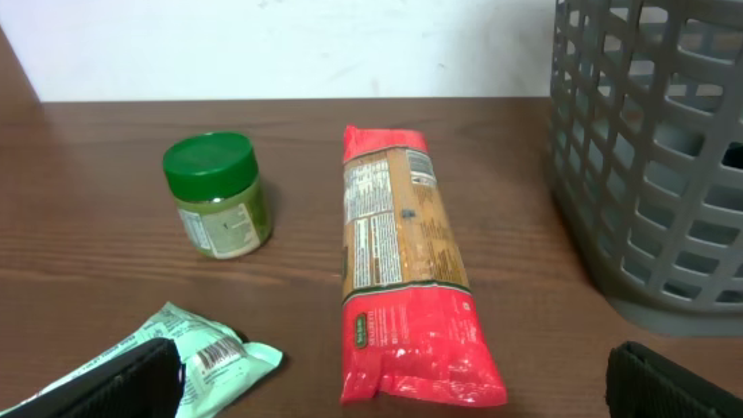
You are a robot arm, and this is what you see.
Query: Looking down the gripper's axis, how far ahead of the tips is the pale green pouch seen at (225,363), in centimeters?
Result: 10.7 cm more.
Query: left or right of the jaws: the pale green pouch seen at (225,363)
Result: Hmm, left.
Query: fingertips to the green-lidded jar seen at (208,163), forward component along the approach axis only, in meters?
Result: 0.227 m from the fingertips.
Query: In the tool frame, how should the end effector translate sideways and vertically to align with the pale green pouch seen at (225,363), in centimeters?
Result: To line the gripper up with the pale green pouch seen at (225,363) in its own frame, it should move 9.1 cm left and 10.9 cm down.
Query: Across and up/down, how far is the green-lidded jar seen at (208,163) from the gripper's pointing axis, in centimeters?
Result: It's 13.3 cm left and 3.7 cm down in the gripper's frame.
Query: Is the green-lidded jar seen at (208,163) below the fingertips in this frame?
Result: No.
